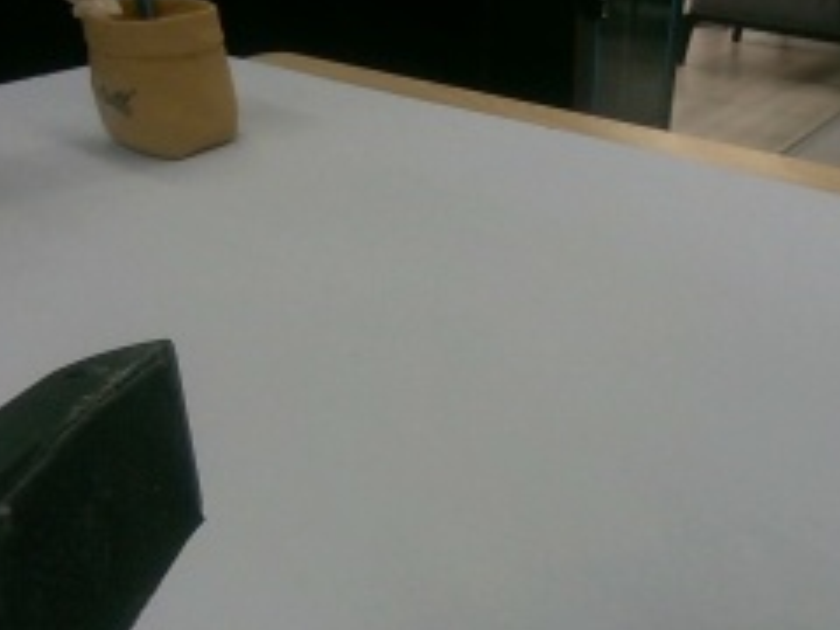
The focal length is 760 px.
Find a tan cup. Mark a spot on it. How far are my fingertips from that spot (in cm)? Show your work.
Where the fingertips would meet: at (577, 429), depth ≈ 11.2 cm
Tan cup: at (159, 61), depth ≈ 41.7 cm
Ahead = object depth - fingertip depth = 41.7 - 11.2 = 30.5 cm
Right of the fingertips ≈ -20.6 cm
Down from the fingertips ≈ -18.5 cm
Total distance = √(ahead² + right² + down²) = √(30.5² + (-20.6)² + (-18.5)²) = 41.2 cm
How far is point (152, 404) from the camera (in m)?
0.08
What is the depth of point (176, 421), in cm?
8.7
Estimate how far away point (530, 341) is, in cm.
29.3
